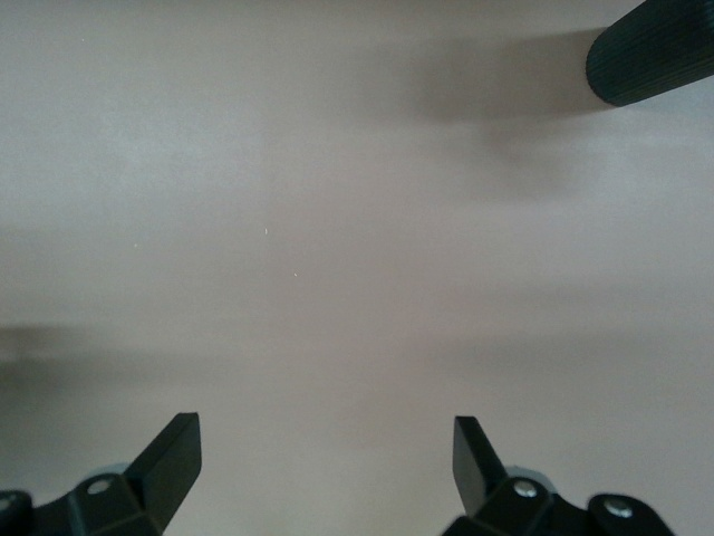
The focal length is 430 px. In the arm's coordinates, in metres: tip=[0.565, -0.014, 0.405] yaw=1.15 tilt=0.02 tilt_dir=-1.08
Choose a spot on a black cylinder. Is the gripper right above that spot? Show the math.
Black cylinder: pixel (658, 49)
Spot straight below the gripper: (352, 275)
Offset right in the image ≈ 0.281 m
Offset up in the image ≈ 0.223 m
Image right, in the arm's axes = (cos(yaw), sin(yaw)) = (cos(1.15), sin(1.15)) = (0.408, 0.913)
Image up, in the arm's axes = (-sin(yaw), cos(yaw)) = (-0.913, 0.408)
Move = offset right · image right + offset up · image up = 0.281 · (0.408, 0.913) + 0.223 · (-0.913, 0.408) = (-0.089, 0.348) m
Target = tip + move = (0.565, -0.014) + (-0.089, 0.348) = (0.476, 0.334) m
Length of the move = √((-0.089)² + 0.348²) = 0.359 m
Lined up (within 0.02 m)? 0.359 ≥ 0.02, so no
